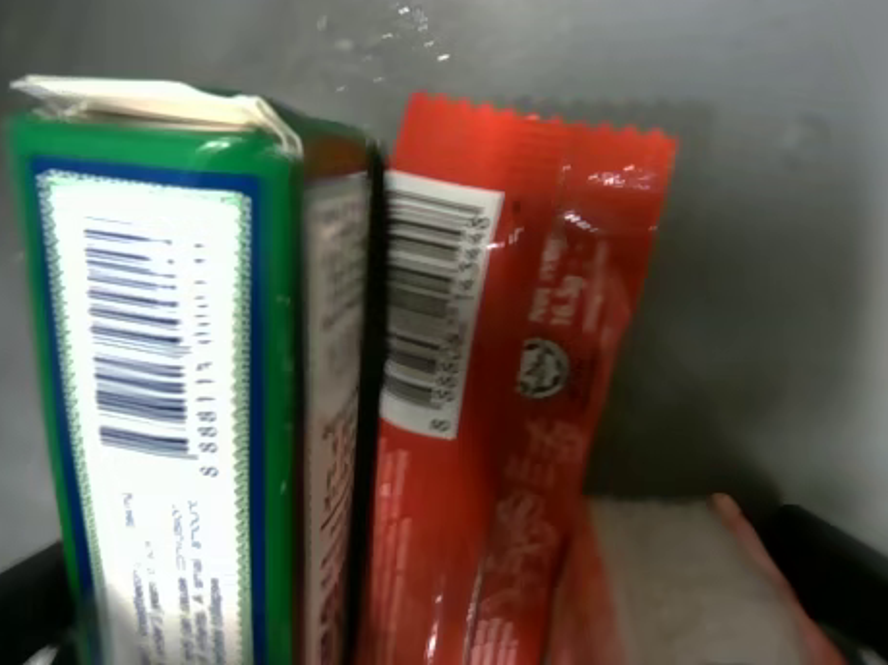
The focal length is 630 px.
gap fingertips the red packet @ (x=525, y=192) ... 2 inches
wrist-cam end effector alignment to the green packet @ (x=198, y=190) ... 1 inch left and 2 inches up
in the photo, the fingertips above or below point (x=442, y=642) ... above
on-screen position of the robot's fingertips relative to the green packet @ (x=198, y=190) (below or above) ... below
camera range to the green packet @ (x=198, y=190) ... 2 inches
